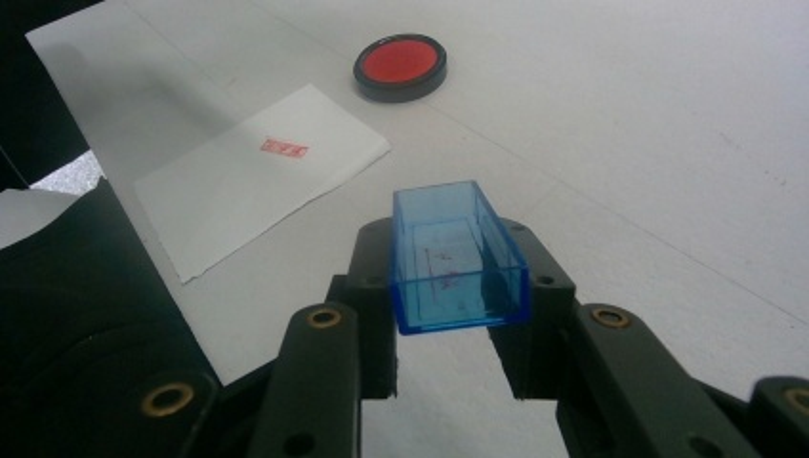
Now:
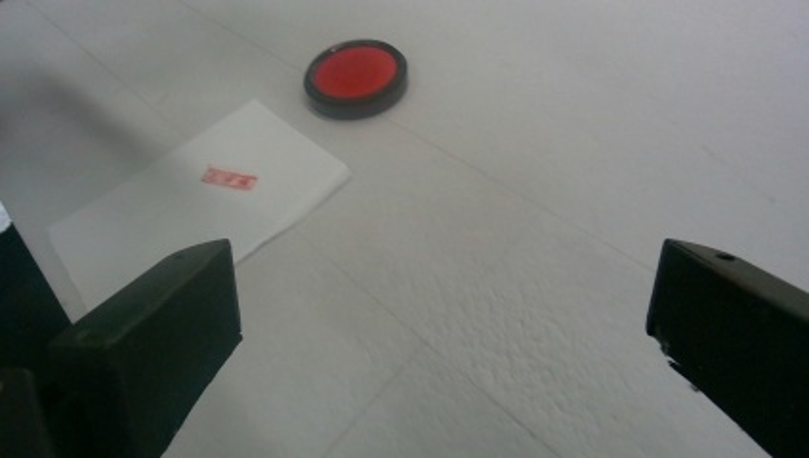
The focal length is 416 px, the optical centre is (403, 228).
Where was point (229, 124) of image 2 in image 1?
[287, 104]
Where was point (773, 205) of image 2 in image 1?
[785, 187]
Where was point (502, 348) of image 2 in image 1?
hidden
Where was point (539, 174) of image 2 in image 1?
[559, 153]
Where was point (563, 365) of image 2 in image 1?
hidden
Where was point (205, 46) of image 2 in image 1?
[269, 39]
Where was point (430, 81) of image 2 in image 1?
[466, 71]
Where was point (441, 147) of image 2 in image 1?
[472, 128]
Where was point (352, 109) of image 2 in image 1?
[394, 93]
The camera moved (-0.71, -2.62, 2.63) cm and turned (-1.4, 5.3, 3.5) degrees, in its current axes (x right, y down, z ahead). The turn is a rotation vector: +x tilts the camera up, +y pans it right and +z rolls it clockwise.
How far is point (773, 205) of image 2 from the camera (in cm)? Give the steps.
Match in image 1: (785, 187)
Lens distortion: small
Corrected for the turn = (785, 187) rotated by (1.4, -5.3, -3.5) degrees = (717, 160)
Disparity in x = 717 − 773 = -56 px
Pixels from centre = 717 − 403 = 314 px
Depth = (focal length × move right − pixels from centre × move ahead) / disparity = (416 × (-0.71) − 314 × 2.63) / (-56) = (-295.36 − 825.82) / (-56) = -1121.18 / (-56) = 20.0 cm
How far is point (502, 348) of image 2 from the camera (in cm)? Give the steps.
Match in image 1: hidden, so can't triangulate
Estimated depth ≈ 17.5 cm
